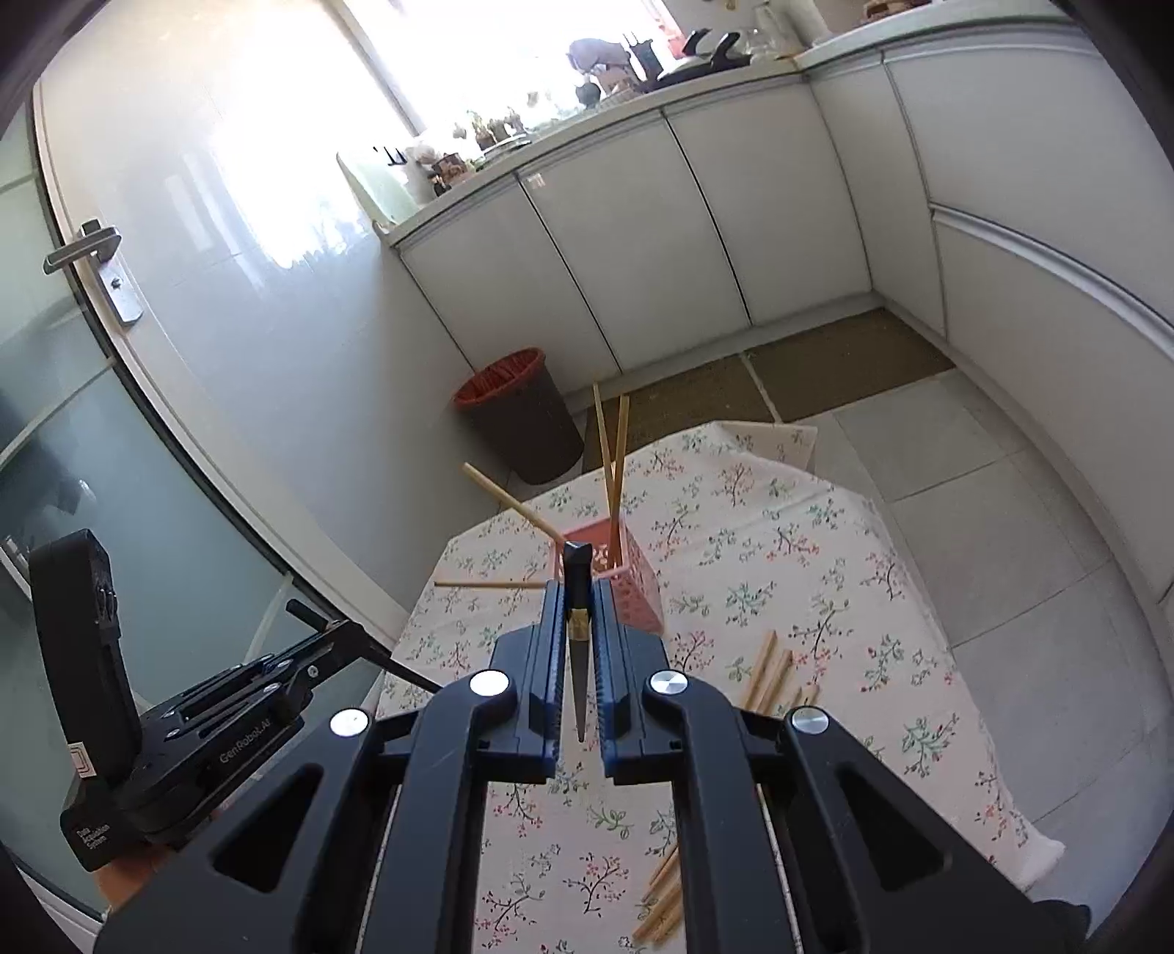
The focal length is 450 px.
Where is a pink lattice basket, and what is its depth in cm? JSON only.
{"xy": [633, 581], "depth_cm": 37.6}
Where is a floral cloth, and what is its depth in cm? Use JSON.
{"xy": [752, 544], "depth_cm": 43.7}
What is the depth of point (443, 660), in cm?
51.8
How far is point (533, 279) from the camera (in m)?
1.111
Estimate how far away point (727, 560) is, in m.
0.439
